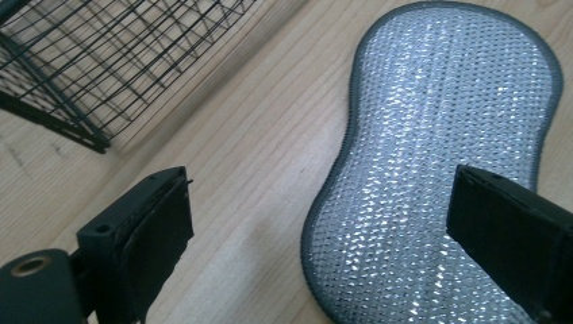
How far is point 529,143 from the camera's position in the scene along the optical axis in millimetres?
133

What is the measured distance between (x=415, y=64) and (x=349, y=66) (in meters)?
0.036

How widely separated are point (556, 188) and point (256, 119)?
150 millimetres

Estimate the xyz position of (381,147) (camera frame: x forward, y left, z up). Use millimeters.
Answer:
(138, -45, 7)

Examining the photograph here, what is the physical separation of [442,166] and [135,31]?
20.0 centimetres

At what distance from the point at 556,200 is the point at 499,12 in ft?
0.324

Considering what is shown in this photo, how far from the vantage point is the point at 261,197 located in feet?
0.497

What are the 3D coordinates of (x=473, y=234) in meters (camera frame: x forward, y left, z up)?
(0.084, -0.054, -0.021)

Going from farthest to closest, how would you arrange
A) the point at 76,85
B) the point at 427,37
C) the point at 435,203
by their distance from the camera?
the point at 76,85 > the point at 427,37 > the point at 435,203

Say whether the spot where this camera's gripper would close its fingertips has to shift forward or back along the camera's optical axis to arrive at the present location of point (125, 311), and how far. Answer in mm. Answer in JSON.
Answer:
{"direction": "back", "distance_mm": 53}

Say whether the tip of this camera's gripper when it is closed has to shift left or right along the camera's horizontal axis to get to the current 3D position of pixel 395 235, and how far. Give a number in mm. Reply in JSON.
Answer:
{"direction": "right", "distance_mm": 37}

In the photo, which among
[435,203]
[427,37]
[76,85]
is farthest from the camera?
[76,85]

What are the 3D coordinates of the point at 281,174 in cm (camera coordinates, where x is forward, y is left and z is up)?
(15.4, 0.3, -0.7)

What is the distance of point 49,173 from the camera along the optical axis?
170 millimetres

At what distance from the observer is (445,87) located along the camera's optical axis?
5.61 inches

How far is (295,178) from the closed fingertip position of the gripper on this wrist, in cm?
3.9

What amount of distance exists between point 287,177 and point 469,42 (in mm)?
116

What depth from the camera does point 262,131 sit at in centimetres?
16.2

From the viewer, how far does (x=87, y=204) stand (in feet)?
0.531

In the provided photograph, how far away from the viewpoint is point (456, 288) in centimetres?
11.8

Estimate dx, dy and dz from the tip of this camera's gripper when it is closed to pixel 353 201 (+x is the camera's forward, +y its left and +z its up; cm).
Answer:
(1.9, -2.1, -1.0)

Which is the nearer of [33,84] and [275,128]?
[275,128]

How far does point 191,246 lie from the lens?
0.487 feet

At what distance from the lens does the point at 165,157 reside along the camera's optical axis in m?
0.164

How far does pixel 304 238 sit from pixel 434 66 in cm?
10.6

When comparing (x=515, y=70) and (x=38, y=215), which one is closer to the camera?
(x=515, y=70)

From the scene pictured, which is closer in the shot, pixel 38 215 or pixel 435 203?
pixel 435 203
